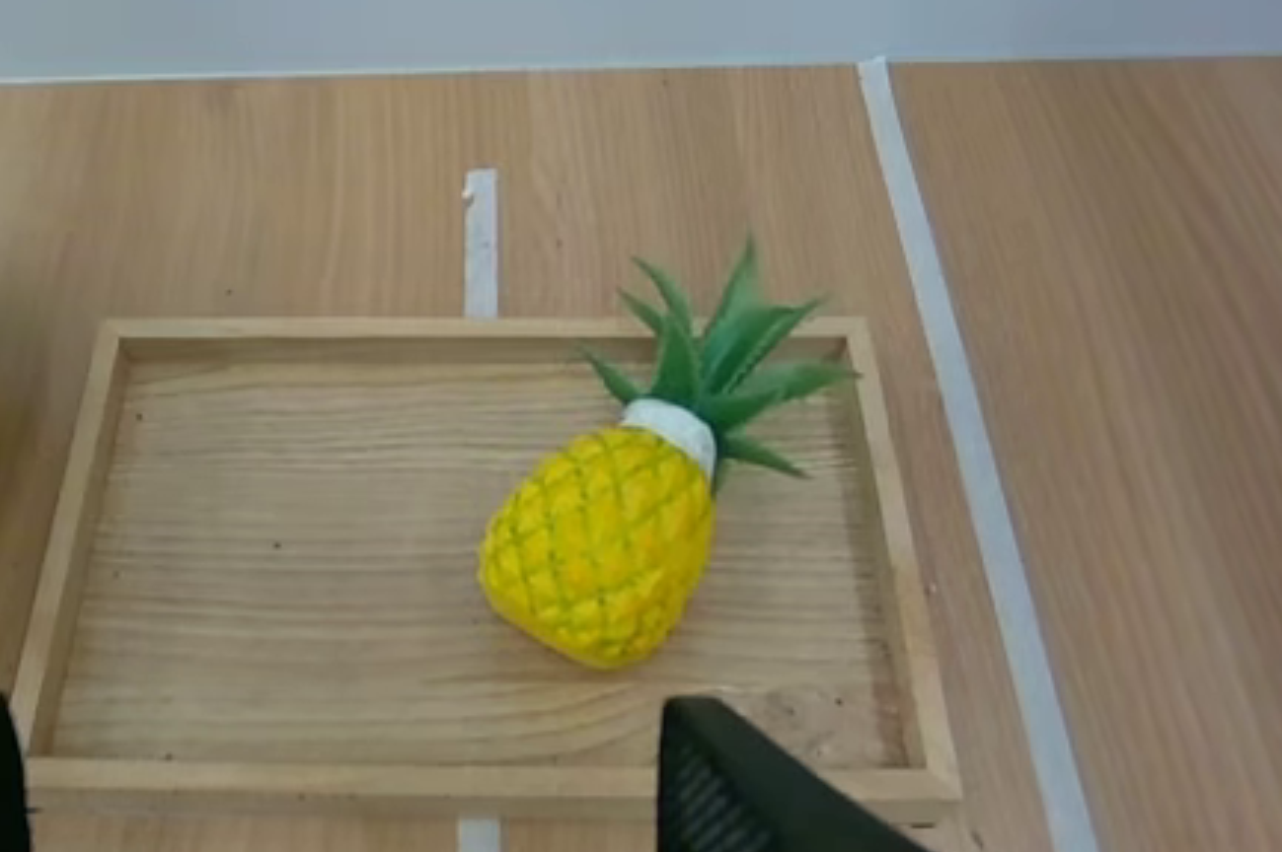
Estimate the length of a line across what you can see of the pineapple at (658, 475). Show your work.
Actual span ≈ 11.5 cm
Edges: (559, 649), (759, 300)
Apparent span = √((759 − 559)² + (649 − 300)²) = 402 px
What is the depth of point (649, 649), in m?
0.315
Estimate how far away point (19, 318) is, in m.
0.428
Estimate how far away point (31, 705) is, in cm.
32.4
